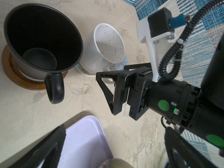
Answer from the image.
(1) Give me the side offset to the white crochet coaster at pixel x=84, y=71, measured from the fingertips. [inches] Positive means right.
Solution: -3.0
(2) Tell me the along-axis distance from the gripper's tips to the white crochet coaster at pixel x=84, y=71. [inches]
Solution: 7.3
